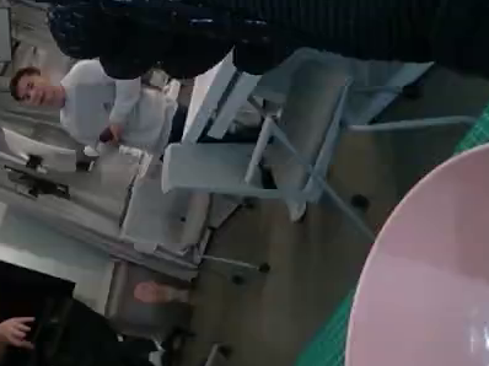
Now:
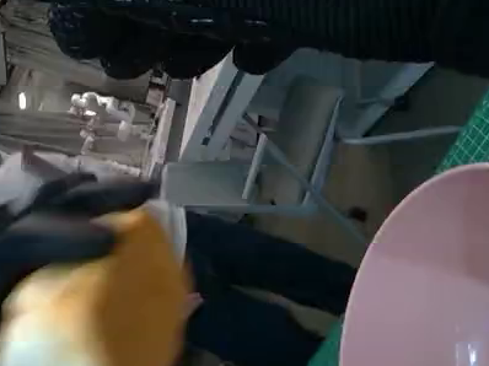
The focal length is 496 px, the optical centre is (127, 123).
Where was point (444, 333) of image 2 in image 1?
[457, 319]
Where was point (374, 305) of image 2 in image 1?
[385, 288]
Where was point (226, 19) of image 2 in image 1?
on the gripper
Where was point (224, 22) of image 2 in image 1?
on the gripper
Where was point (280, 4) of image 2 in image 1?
on the gripper
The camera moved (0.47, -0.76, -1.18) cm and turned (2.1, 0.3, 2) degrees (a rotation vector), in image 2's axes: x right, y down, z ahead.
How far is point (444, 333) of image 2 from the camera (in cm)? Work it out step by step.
Match in image 1: (457, 319)
Lens distortion: small
With the camera's turn undone = (457, 319) rotated by (-2.1, -0.3, -2) degrees = (465, 328)
Parallax in x = 465 − 444 = 21 px
Pixels from centre = 465 − 127 = 338 px
Depth = (focal length × move right − pixels from centre × move ahead) / parallax = (496 × 0.47 − 338 × (-1.18)) / 21 = (233.12 − (-398.84)) / 21 = 631.96 / 21 = 30.1 cm
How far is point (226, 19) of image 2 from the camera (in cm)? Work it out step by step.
Match in image 1: it moves with the camera, so can't triangulate
Estimated depth ≈ 9.2 cm
